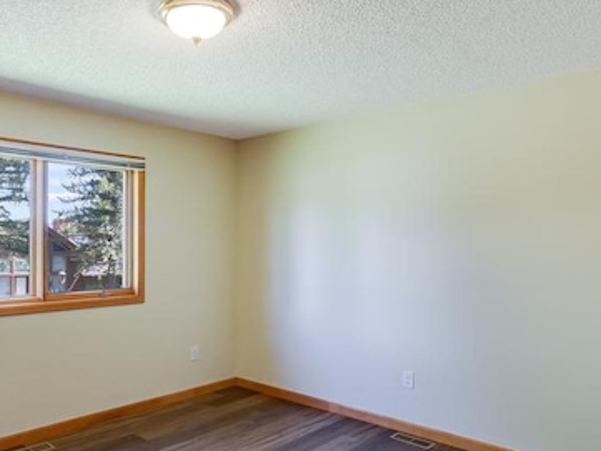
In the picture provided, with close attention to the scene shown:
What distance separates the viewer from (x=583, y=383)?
121 inches

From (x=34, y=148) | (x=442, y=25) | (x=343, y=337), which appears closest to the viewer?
(x=442, y=25)

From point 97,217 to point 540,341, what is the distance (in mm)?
3053

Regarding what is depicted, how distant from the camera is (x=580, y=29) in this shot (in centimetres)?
255

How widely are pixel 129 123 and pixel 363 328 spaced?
2368mm

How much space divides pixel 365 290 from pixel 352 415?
0.96 m

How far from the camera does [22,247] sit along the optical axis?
3.12 metres

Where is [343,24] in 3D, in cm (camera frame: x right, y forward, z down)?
(17, 233, -87)

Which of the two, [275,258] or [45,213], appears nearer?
[45,213]

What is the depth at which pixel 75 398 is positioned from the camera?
3.24 meters

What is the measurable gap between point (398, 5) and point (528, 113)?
4.80ft

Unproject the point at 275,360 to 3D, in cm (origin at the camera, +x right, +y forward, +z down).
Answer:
(-23, 433, 119)

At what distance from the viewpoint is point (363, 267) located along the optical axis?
12.8 feet

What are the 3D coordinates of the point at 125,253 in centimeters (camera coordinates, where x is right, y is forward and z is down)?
(-139, 379, 22)

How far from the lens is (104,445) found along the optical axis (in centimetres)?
297

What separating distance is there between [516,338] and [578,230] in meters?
0.71

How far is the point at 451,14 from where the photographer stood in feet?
7.57

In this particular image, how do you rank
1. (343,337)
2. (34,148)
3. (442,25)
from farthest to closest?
(343,337) → (34,148) → (442,25)

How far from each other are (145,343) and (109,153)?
1499 mm

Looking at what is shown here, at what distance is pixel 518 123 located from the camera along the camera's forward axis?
10.9 ft

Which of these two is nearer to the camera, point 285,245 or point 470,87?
point 470,87

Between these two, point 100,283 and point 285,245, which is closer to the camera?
point 100,283

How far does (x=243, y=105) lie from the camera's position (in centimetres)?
350
